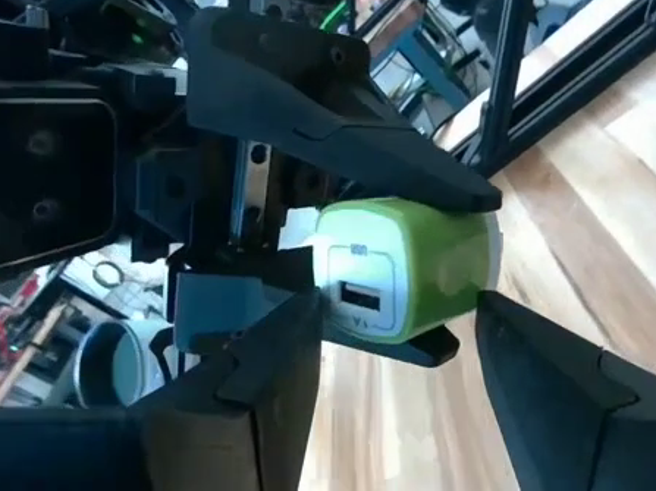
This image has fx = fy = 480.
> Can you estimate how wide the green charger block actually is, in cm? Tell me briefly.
Something like 2.7 cm.
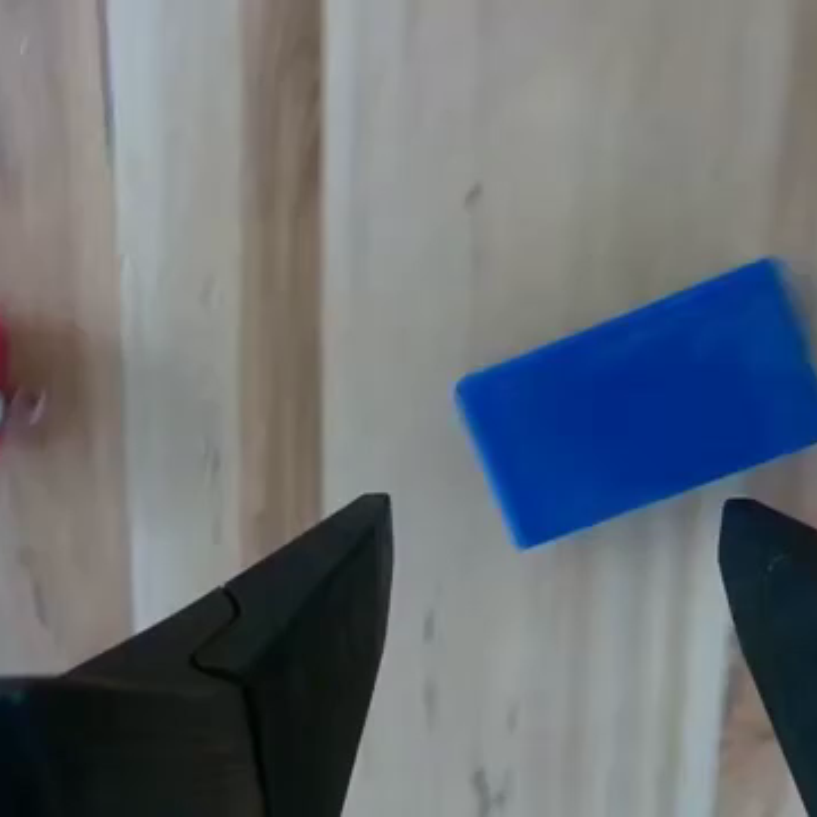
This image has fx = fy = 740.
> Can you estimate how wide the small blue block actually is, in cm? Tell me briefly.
Something like 3.4 cm.
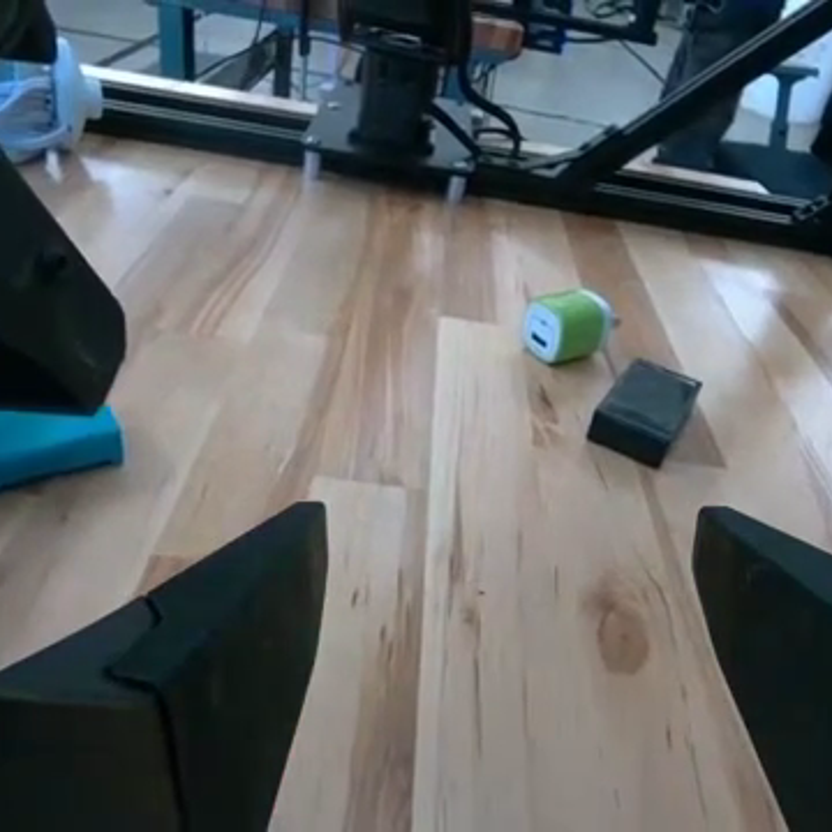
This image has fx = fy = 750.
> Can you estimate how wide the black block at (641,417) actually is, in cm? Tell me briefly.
Something like 3.5 cm.
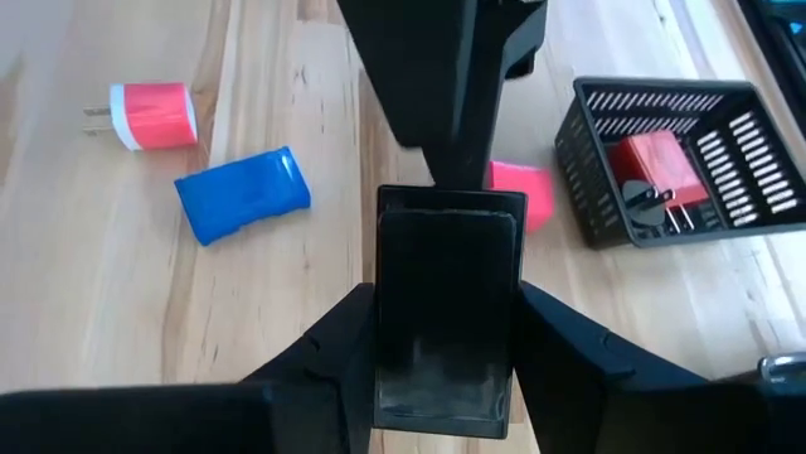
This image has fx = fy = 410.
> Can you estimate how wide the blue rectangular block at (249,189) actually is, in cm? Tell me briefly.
Something like 3.3 cm.
